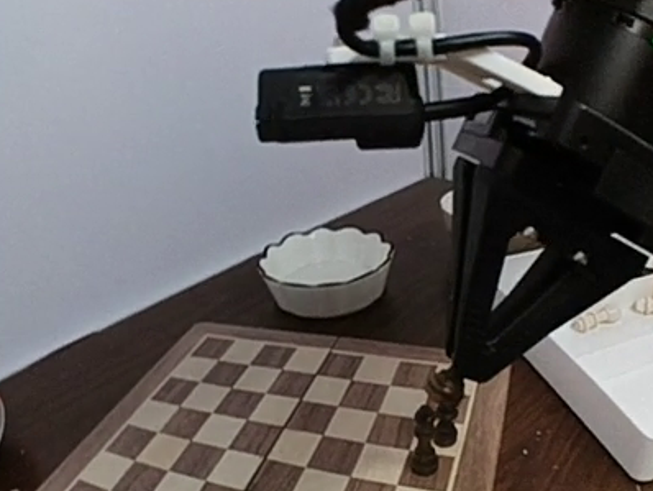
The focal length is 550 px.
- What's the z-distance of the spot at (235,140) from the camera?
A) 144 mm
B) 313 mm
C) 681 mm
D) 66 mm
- C
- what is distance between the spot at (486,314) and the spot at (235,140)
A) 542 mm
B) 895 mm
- A
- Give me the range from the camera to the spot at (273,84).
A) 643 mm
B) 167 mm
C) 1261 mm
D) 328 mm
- B
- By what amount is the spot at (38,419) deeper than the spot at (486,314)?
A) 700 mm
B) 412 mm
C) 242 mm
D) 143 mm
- C
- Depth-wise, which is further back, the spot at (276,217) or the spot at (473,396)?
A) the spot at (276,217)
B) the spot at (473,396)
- A
